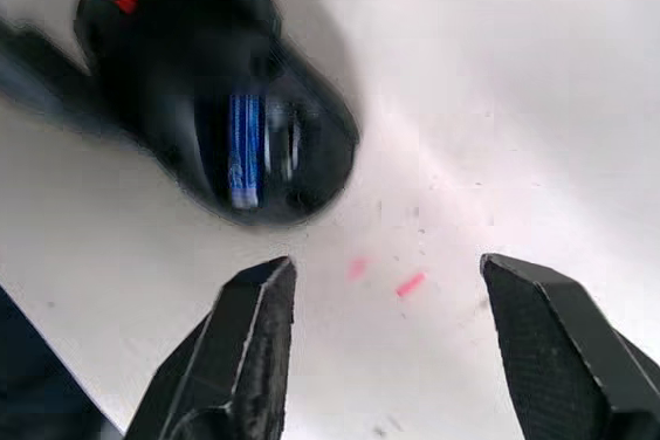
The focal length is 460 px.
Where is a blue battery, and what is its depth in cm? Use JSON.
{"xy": [246, 122], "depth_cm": 14.0}
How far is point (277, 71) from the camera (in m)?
0.135
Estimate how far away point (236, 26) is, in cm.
13.4
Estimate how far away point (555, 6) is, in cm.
13.9
